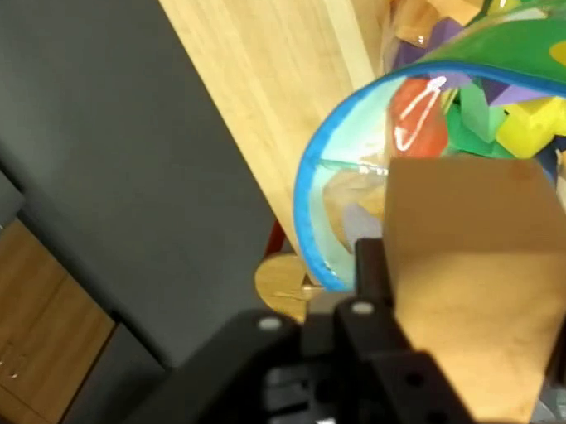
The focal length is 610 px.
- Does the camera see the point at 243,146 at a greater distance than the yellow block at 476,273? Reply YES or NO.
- YES.
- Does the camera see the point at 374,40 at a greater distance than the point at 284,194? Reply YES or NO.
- NO.
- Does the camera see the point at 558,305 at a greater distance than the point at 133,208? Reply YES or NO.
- NO.
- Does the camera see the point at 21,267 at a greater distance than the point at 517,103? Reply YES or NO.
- YES.
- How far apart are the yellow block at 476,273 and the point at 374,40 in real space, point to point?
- Roughly 52.4 cm.
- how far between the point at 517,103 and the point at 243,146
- Roughly 38.0 cm.
